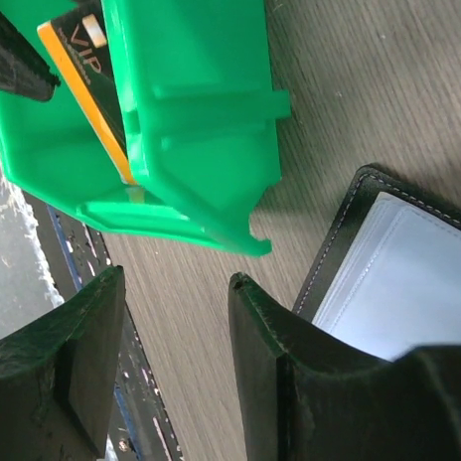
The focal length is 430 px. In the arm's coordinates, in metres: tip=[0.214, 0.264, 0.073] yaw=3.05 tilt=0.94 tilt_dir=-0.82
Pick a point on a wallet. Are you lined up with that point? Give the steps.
Wallet: pixel (421, 279)
Where the gripper would land, going straight down: (282, 236)
Error right in the picture ≈ 0.062 m
Error up in the picture ≈ 0.003 m
Picture right, in the arm's axes = (cos(yaw), sin(yaw)) = (cos(3.05), sin(3.05)) = (-0.996, 0.091)
Picture up, in the arm's axes = (-sin(yaw), cos(yaw)) = (-0.091, -0.996)
Move = error right × picture right + error up × picture up = 0.062 × (-0.996, 0.091) + 0.003 × (-0.091, -0.996) = (-0.062, 0.003) m
Target = tip + move = (0.214, 0.264) + (-0.062, 0.003) = (0.152, 0.267) m
Distance to move = √((-0.062)² + 0.003²) = 0.062 m
Lined up (within 0.02 m)? 0.062 ≥ 0.02, so no
